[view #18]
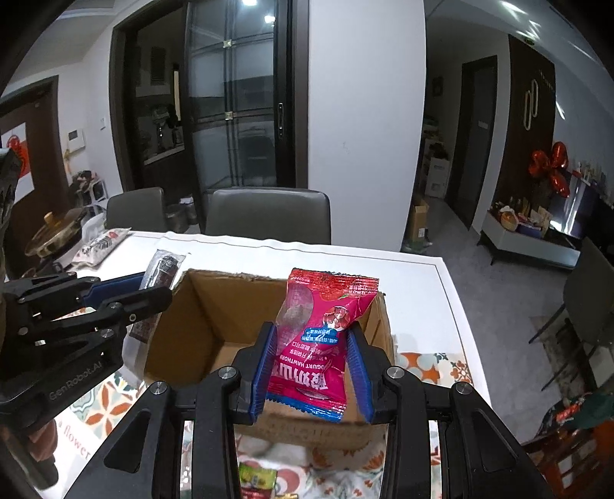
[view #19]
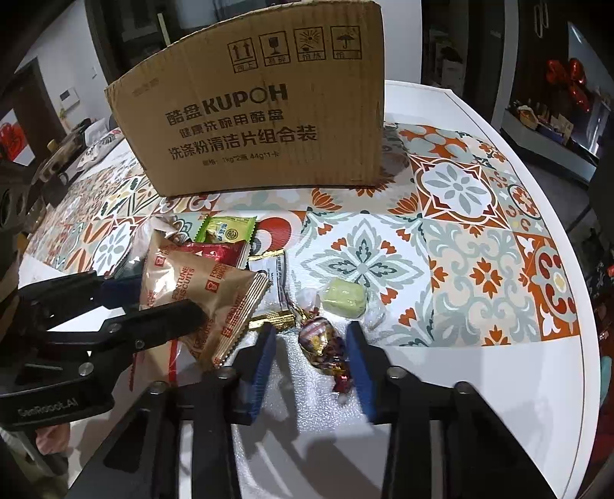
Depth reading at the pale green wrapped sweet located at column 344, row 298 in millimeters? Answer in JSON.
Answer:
{"result_mm": 131}
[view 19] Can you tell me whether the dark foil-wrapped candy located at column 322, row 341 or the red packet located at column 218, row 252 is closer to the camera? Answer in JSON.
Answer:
{"result": "dark foil-wrapped candy"}
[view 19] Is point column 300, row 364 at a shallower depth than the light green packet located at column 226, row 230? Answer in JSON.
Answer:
{"result": true}
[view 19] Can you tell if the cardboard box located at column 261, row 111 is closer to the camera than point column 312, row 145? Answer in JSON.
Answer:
{"result": true}
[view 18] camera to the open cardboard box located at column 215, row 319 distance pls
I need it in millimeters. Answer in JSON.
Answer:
{"result_mm": 316}
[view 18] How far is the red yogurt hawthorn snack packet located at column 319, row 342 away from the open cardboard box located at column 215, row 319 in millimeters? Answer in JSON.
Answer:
{"result_mm": 259}
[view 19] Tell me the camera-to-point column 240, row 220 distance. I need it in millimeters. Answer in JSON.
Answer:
{"result_mm": 180}
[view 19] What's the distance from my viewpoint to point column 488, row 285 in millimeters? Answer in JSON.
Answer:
{"result_mm": 130}
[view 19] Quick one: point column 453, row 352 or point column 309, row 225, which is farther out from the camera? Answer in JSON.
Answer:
{"result": "point column 309, row 225"}
